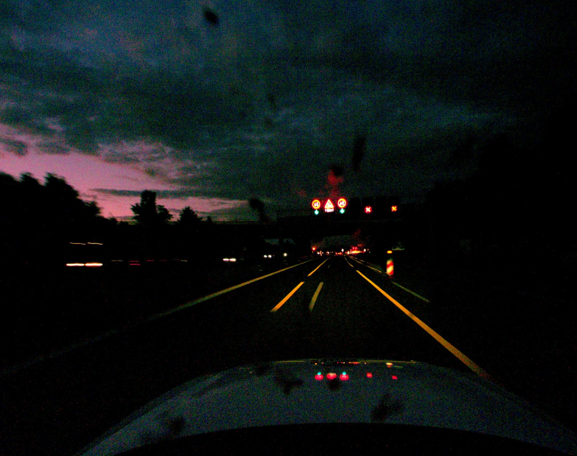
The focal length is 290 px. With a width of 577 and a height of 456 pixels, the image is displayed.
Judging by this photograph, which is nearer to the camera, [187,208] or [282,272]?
[282,272]

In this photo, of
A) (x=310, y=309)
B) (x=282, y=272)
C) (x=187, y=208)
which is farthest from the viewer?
(x=187, y=208)

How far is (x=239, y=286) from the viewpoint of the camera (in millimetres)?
13227

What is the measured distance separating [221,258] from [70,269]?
38527 mm

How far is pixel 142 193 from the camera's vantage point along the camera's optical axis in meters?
77.8

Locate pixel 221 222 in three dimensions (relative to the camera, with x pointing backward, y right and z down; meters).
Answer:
(-61.34, -13.36, -1.01)

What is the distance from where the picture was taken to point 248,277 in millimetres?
17728

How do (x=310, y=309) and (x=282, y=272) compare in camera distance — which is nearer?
(x=310, y=309)

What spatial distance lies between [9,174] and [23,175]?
4.64m

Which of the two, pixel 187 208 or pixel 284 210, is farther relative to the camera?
pixel 187 208

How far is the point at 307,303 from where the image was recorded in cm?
839

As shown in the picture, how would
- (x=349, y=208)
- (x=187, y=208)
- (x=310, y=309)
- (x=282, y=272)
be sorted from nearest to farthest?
(x=310, y=309) < (x=282, y=272) < (x=349, y=208) < (x=187, y=208)

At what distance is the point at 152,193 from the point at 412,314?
8065 centimetres

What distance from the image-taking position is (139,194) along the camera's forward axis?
77175 mm

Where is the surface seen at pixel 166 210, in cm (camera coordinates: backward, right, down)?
(-7673, -2959, -400)

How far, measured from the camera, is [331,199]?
39.7 meters

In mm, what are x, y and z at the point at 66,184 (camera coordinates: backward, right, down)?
(-50111, -33546, -6316)

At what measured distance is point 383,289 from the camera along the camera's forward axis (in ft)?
35.4

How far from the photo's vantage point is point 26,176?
155 feet

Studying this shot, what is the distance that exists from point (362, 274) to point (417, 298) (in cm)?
964

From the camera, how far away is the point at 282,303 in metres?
8.56

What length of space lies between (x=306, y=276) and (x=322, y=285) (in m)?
5.48

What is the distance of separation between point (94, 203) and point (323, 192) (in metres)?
36.4
